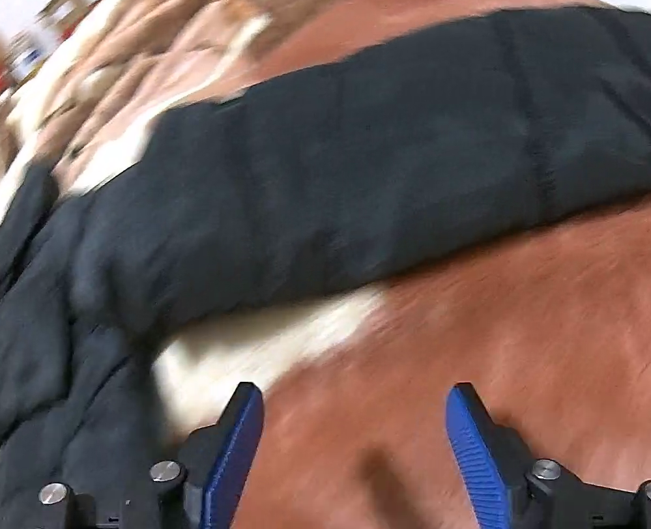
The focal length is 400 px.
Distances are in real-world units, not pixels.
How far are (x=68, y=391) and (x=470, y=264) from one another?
0.264 metres

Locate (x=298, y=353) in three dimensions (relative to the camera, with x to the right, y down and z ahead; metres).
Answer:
(-0.014, 0.043, 0.192)

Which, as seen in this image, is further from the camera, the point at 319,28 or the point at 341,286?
the point at 319,28

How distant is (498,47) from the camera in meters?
0.162

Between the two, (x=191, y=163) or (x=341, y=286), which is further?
(x=191, y=163)

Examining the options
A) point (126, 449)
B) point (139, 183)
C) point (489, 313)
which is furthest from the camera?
point (139, 183)

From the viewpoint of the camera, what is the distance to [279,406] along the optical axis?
18.5cm

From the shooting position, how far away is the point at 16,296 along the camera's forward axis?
30.9 centimetres

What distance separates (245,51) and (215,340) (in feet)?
1.092

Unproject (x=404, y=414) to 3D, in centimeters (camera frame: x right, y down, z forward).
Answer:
(3.1, 5.9, 14.8)

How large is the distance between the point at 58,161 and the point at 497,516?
72.5cm

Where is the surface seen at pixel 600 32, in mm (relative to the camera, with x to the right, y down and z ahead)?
(137, -124, 144)

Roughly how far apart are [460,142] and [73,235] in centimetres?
32.8

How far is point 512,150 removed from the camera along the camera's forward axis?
0.484 ft

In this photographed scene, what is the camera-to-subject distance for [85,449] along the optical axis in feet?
0.597

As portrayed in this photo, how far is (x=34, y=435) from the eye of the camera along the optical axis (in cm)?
21.9

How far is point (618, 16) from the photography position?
145 mm

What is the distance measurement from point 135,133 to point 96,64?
264 mm

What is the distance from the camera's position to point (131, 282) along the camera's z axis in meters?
0.205

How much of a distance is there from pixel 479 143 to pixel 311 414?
14.0 cm

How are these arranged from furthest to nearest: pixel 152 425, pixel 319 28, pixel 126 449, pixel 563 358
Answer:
pixel 319 28 → pixel 152 425 → pixel 126 449 → pixel 563 358

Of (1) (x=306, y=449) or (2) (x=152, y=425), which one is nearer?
(1) (x=306, y=449)

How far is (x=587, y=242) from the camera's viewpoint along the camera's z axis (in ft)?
0.437
